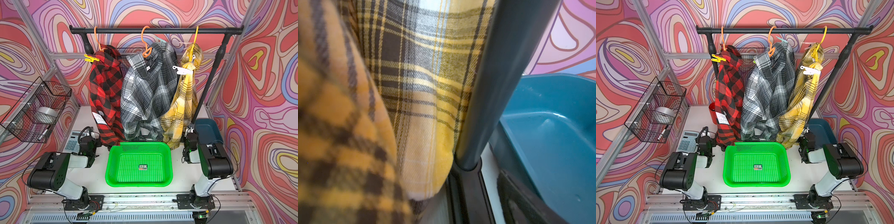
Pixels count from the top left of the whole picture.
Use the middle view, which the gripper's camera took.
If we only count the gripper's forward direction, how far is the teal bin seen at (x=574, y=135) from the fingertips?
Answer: 9.7 centimetres
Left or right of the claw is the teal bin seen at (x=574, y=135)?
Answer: Right
